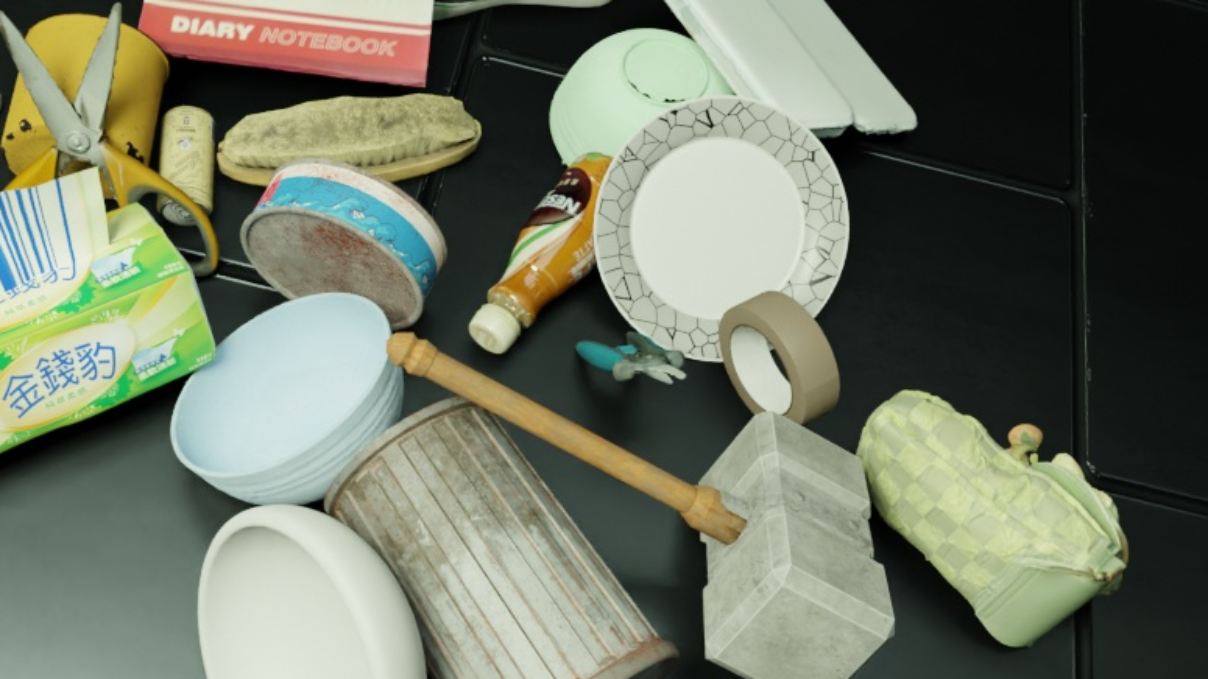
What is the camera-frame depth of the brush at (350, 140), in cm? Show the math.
Edge pixels: (217, 146), (481, 133)
Actual size across the view ≈ 19.3 cm
Size in the image = √((481 − 217)² + (146 − 133)²) = 264 px
Focal length ≈ 1430 px
Depth = focal length × actual size / size in the image = 1430 × 19.3 / 264 = 104.5 cm
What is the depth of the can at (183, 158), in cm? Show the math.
Edge pixels: (188, 104), (185, 226)
Actual size across the view ≈ 8.6 cm
Size in the image = √((188 − 185)² + (226 − 104)²) = 122 px
Depth = focal length × actual size / size in the image = 1430 × 8.6 / 122 = 100.8 cm
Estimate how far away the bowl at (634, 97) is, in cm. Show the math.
Edge pixels: (550, 137), (707, 56)
Actual size across the view ≈ 13.4 cm
Size in the image = √((707 − 550)² + (137 − 56)²) = 177 px
Depth = focal length × actual size / size in the image = 1430 × 13.4 / 177 = 108.3 cm
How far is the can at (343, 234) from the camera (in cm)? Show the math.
Edge pixels: (255, 206), (433, 281)
Actual size across the view ≈ 12.9 cm
Size in the image = √((433 − 255)² + (281 − 206)²) = 193 px
Depth = focal length × actual size / size in the image = 1430 × 12.9 / 193 = 95.6 cm
